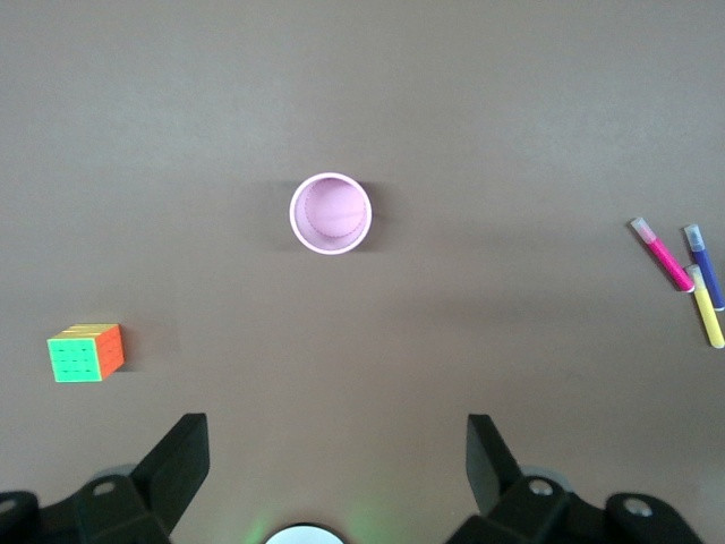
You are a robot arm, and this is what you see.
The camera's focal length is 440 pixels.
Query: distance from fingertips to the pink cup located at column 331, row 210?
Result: The gap between the jaw tips and the pink cup located at column 331, row 210 is about 43.9cm.
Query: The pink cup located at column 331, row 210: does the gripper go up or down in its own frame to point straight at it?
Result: To aim directly at the pink cup located at column 331, row 210, the end effector must shift, in its own frame, up.
